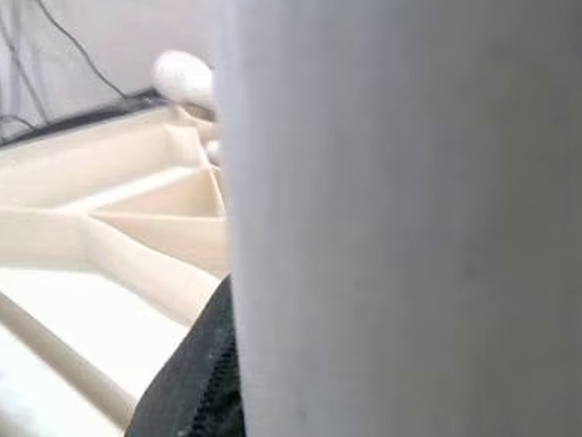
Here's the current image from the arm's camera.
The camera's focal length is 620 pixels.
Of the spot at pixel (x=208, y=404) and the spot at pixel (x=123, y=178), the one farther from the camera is the spot at pixel (x=123, y=178).
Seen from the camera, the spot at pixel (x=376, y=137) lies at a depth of 4.8 centimetres.
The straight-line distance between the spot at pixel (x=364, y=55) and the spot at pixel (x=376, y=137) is 0.6 centimetres.
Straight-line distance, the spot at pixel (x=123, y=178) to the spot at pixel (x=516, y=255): 44.1 centimetres.
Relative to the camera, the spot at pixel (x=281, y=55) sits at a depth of 5.0 centimetres.
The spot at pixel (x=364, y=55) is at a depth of 4.6 centimetres.
